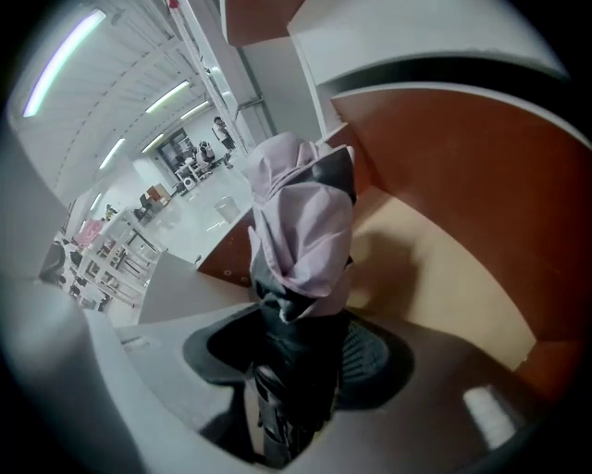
Taking depth into account, what's the distance between the surface at [392, 124] and the umbrella near [304, 231]? (in centimetres) Number only.
=> 11.2
